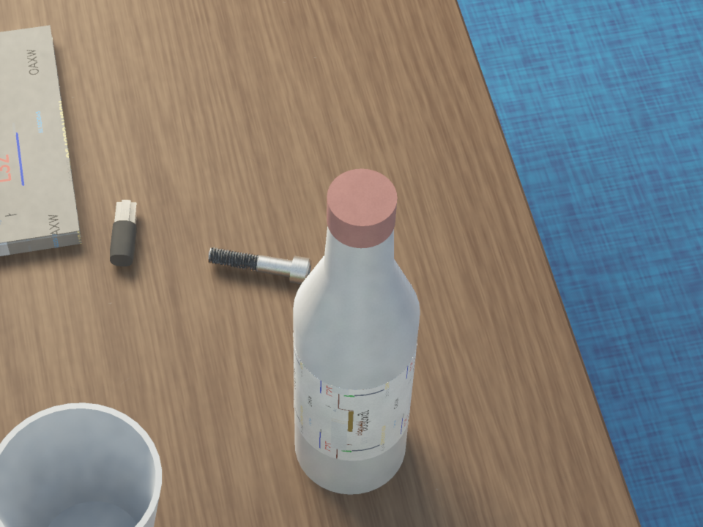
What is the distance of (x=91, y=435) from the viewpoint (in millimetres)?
853

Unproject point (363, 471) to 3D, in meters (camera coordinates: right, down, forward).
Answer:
(0.006, 0.108, 0.884)

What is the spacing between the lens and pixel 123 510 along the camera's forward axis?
2.933 ft

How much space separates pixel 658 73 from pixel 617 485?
52.35 inches

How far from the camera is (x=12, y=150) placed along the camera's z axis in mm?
1010

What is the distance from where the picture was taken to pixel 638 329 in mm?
1961

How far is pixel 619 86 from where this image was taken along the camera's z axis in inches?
84.86

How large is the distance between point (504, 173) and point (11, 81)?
11.97 inches

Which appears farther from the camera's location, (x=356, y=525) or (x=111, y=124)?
(x=111, y=124)

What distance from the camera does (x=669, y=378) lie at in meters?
1.93

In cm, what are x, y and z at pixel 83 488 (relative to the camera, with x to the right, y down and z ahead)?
(-13.9, 11.7, 88.7)

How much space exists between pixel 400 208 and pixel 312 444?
0.19 m

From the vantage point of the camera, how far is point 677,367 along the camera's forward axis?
76.17 inches

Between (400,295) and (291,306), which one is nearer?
(400,295)

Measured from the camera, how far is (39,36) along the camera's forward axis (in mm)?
1058

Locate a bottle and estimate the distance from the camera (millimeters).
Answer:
(354,343), 783 millimeters

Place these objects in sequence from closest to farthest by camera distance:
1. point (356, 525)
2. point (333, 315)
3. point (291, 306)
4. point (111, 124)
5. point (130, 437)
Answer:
point (333, 315), point (130, 437), point (356, 525), point (291, 306), point (111, 124)

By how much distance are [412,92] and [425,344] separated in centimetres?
18.0
